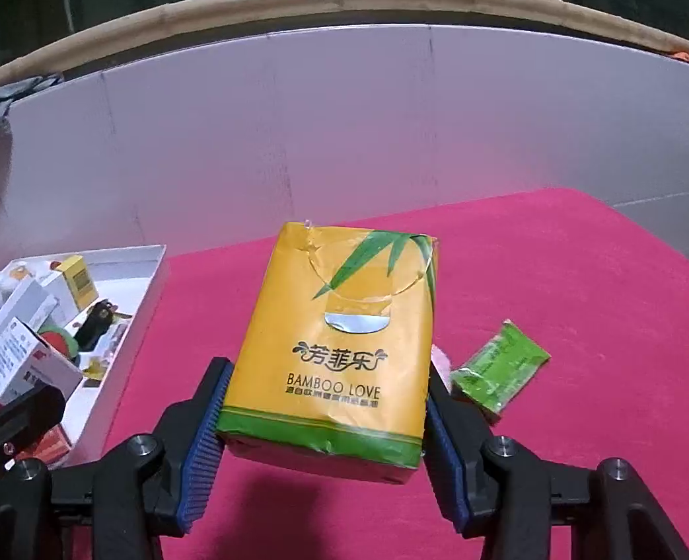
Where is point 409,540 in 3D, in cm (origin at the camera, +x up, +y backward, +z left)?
(-15.0, -19.7, -3.9)

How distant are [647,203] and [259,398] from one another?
34.32 inches

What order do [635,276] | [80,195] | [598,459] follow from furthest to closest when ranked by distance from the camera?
[80,195], [635,276], [598,459]

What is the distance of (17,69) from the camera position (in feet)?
1.07

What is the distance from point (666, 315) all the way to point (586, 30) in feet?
1.59

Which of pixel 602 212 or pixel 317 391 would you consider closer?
pixel 317 391

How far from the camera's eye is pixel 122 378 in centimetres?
29.6

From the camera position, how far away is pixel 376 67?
0.43 metres

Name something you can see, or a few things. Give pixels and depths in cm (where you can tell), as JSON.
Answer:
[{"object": "green packet", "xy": [504, 367], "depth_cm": 27.8}, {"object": "tray", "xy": [154, 268]}]

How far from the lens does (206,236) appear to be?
48.9cm

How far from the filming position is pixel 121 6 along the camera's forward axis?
0.46 metres

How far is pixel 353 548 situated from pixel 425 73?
48.3cm

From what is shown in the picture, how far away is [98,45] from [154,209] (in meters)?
0.22

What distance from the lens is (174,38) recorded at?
1.256ft

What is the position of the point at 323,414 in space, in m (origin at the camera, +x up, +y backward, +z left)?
(-0.032, -0.095, 0.005)

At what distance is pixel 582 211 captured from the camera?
505mm

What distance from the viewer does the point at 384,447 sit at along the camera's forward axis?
0.298 feet

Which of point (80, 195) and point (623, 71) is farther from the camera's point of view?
point (623, 71)
